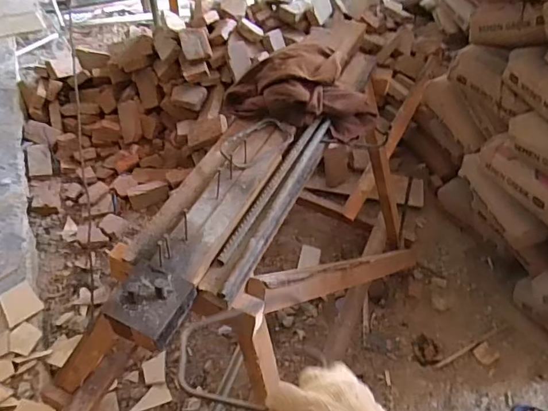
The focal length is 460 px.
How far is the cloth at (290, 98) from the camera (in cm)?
98.3
